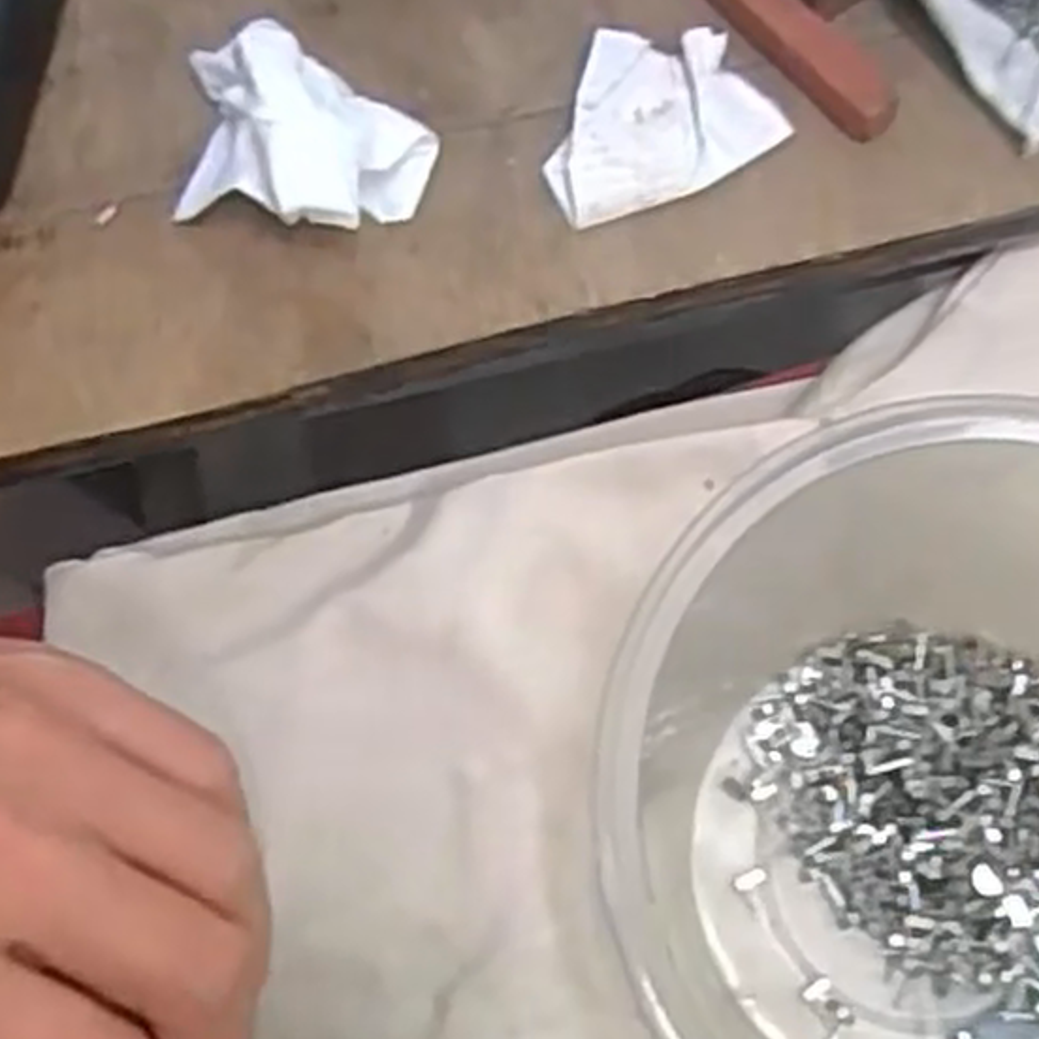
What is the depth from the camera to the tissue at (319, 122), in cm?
31.1
